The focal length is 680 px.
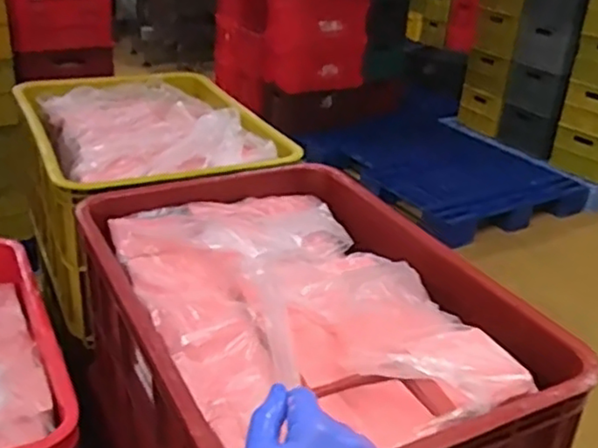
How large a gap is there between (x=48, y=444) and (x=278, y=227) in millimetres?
362

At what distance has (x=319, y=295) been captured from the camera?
668mm

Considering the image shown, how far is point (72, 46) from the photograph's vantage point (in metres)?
2.714

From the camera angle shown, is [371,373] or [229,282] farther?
[229,282]

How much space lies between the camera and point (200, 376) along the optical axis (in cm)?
60.5

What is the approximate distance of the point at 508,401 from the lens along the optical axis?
557 millimetres

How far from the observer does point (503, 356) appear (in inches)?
23.95

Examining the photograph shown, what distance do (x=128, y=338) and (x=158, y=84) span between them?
0.801m

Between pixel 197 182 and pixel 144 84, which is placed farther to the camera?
pixel 144 84

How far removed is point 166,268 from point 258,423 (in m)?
0.345

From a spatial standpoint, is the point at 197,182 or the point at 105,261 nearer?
the point at 105,261

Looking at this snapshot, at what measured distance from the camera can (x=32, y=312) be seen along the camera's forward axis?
1029 mm

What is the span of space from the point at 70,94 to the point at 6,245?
1.016 ft

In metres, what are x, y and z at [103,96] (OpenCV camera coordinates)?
(-0.381, -0.249, 1.319)

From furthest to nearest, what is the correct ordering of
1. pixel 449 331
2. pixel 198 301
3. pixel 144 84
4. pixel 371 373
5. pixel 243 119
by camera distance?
1. pixel 144 84
2. pixel 243 119
3. pixel 198 301
4. pixel 449 331
5. pixel 371 373

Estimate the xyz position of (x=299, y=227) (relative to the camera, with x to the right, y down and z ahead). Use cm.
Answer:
(0.1, 0.4, 82.4)

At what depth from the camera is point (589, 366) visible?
1.935 feet

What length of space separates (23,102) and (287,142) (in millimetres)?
507

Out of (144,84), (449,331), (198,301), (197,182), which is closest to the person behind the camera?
(449,331)

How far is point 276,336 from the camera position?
600 mm

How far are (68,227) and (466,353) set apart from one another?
22.79 inches

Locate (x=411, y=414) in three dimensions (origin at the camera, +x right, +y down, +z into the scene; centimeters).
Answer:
(10.1, 17.1, 60.9)

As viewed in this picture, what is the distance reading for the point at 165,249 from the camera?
78.6cm
